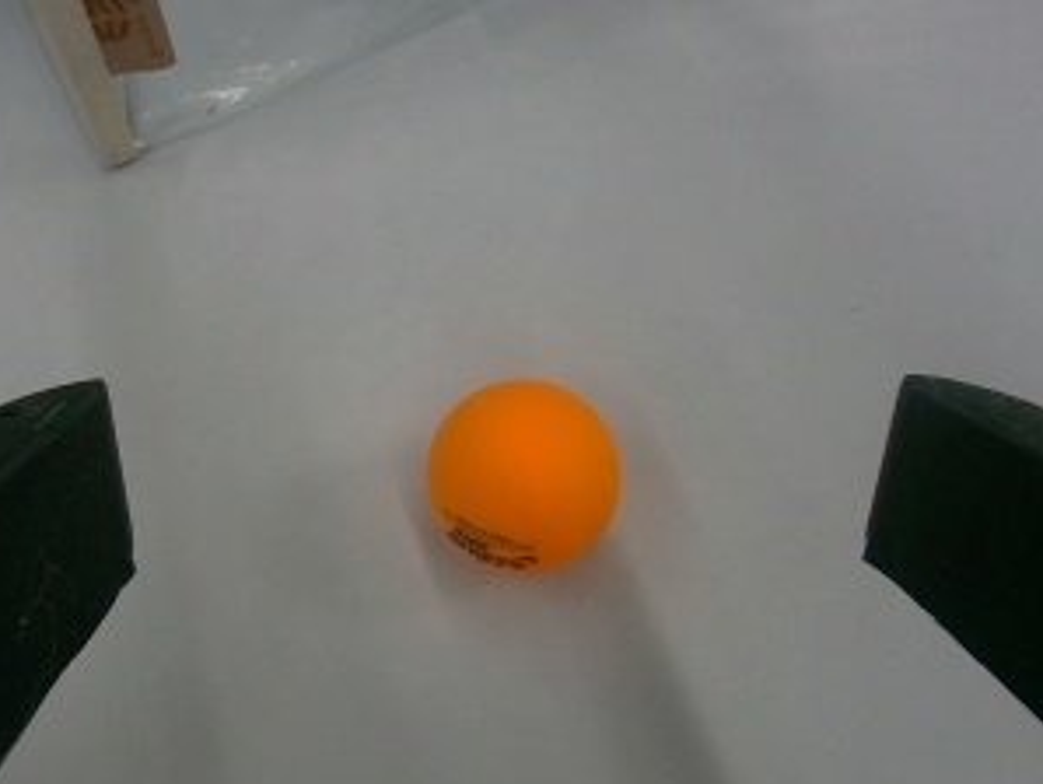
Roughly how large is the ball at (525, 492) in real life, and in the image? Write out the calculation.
Actual size ≈ 3.7 cm
Opposite edges: (525, 379), (525, 568)
Size in the image = 568 − 379 = 189 px
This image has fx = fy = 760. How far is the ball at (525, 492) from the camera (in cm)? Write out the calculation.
Depth = focal length × actual size / size in the image = 760 × 3.7 / 189 = 14.9 cm
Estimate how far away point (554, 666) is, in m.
0.164
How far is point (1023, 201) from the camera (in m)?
0.198
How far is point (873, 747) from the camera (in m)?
0.154
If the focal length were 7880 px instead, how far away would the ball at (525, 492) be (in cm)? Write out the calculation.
Depth = focal length × actual size / size in the image = 7880 × 3.7 / 189 = 154.3 cm
